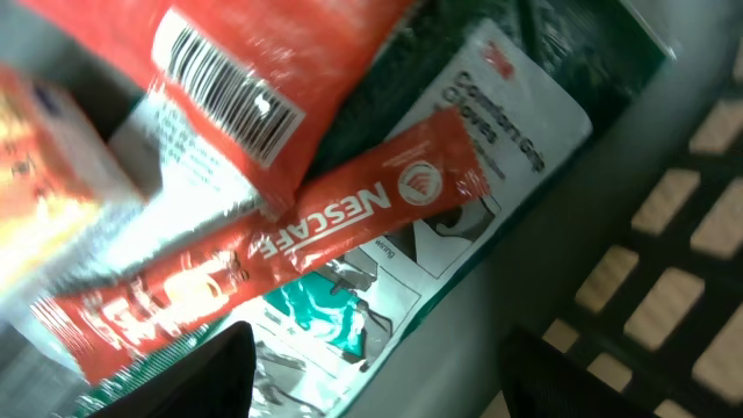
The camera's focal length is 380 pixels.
Question: If a spotlight sweeping sideways lit the red packet at (416, 178) first and then the barcode at (249, 109), which way was it moving, right or left?
Answer: left

Question: A person facing toward the camera: which side of the barcode at (249, 109) is the red packet at (416, 178) on for them, left or right?
Answer: left

